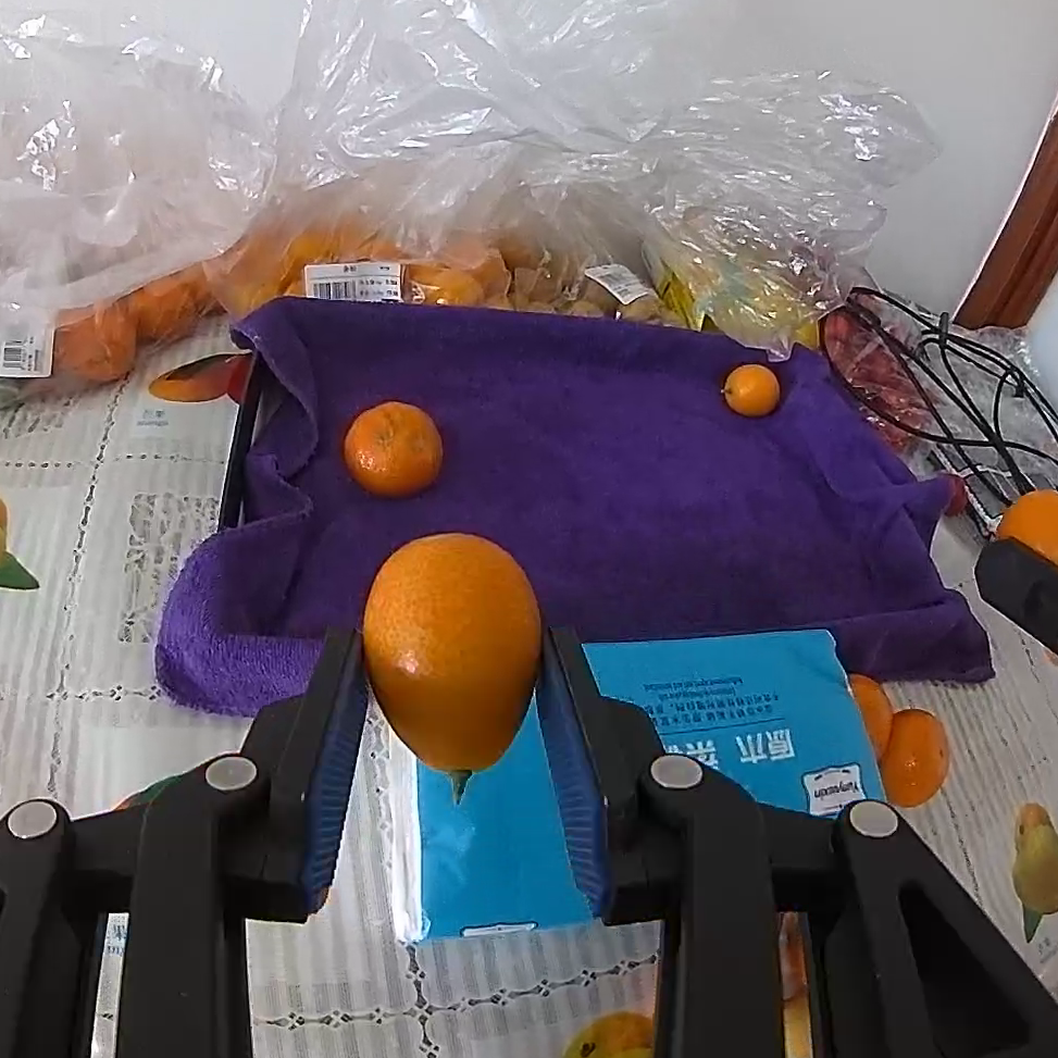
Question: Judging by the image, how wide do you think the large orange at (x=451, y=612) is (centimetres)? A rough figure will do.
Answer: 4 centimetres

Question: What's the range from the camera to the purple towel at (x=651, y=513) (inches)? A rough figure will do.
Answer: 12 inches

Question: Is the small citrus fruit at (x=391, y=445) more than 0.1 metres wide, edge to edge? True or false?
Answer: False

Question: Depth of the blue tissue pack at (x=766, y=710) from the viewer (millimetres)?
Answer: 182 millimetres

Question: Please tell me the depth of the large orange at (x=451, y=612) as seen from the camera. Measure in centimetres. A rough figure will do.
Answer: 11 centimetres

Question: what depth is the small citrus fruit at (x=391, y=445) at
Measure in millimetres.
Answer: 280 millimetres

